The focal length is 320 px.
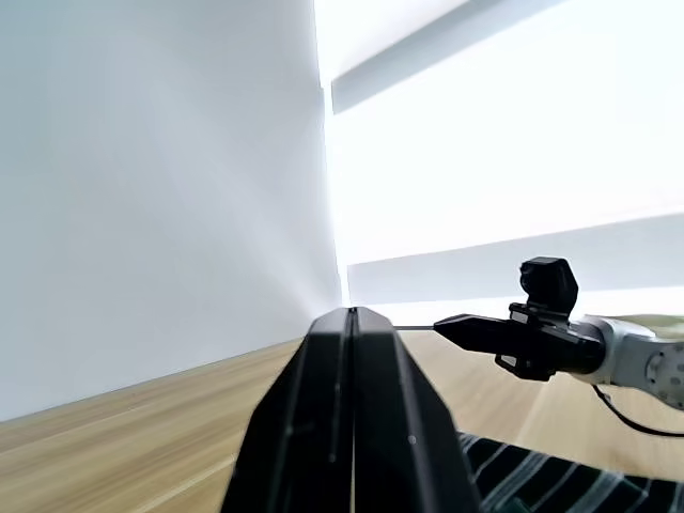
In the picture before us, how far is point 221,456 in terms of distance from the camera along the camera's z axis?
15.40 inches

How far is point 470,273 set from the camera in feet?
3.173

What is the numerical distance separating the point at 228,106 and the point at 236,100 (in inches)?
1.52

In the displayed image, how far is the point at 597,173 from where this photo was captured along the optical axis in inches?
30.72

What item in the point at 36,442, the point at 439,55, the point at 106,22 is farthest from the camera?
the point at 439,55

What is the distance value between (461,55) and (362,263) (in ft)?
2.234

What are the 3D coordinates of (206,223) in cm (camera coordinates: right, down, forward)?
(-36.0, -13.8, 82.6)

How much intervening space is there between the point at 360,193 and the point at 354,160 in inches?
4.65

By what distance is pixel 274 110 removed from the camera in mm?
1024

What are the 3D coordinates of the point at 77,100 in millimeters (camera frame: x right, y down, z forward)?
(-537, -352, 637)

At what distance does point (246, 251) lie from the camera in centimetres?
90.9

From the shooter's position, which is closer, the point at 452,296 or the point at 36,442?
the point at 36,442

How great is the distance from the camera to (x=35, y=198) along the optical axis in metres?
0.583

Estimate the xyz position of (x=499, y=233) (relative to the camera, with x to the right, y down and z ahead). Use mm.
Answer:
(428, -125, 914)

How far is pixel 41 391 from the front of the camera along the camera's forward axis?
0.567m

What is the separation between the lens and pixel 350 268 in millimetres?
1187

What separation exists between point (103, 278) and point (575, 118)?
112.9 centimetres

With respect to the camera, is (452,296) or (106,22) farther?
(452,296)

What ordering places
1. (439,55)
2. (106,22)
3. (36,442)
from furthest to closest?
(439,55) > (106,22) > (36,442)

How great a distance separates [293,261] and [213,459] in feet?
2.294

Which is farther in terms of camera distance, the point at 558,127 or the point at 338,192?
the point at 338,192

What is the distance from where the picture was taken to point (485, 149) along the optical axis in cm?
91.0

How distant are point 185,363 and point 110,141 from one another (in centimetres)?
50.9
